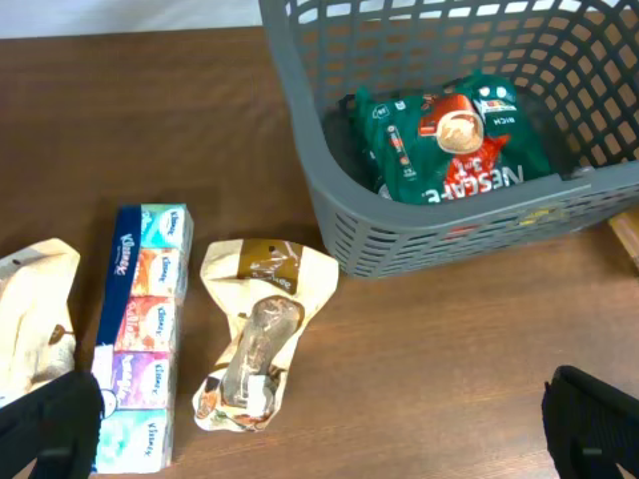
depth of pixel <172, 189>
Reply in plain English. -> Pixel <172, 189> has a depth from the camera of 556 millimetres.
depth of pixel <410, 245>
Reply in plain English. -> Pixel <410, 245> has a depth from the camera of 353 millimetres.
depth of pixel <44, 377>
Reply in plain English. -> Pixel <44, 377> has a depth from the camera of 435 millimetres.
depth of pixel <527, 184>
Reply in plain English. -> Pixel <527, 184> has a depth from the camera of 258 millimetres.
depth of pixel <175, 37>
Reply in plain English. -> Pixel <175, 37> has a depth from the camera of 654 millimetres.
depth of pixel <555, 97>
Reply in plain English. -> Pixel <555, 97> has a depth from the camera of 571 millimetres.
